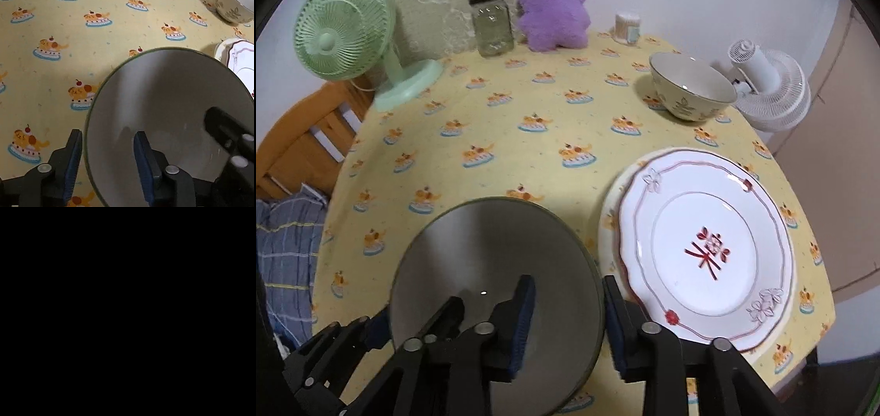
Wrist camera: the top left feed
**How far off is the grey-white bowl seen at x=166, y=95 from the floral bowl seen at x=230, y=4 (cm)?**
Approx. 26.0 cm

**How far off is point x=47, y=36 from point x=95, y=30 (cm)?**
Approx. 6.4 cm

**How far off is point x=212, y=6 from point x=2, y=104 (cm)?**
Approx. 42.4 cm

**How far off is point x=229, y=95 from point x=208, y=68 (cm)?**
Approx. 2.7 cm

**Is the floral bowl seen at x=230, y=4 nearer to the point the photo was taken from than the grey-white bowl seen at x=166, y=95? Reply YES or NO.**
NO

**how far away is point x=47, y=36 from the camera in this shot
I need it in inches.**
Approx. 7.9 in

